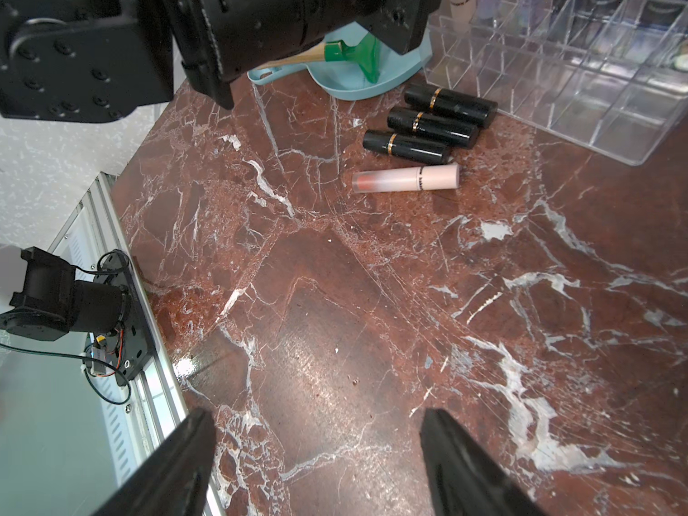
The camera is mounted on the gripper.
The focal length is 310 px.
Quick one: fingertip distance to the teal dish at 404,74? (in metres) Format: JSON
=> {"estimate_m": 0.306}
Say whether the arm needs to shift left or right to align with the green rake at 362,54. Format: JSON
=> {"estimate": "right"}
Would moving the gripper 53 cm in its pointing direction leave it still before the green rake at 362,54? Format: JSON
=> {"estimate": false}
